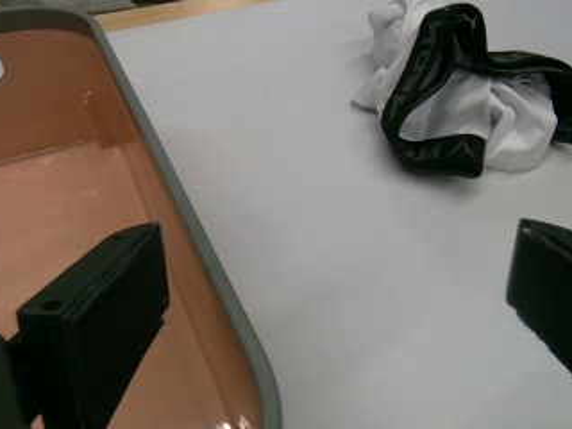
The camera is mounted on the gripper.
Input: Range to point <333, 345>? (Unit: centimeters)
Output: 18.2
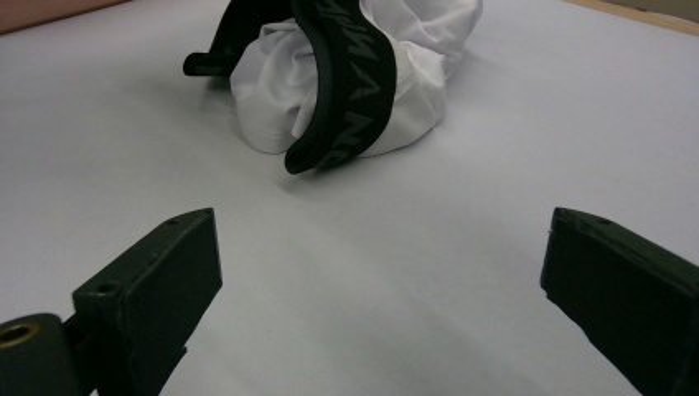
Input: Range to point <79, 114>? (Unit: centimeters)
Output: 21.3
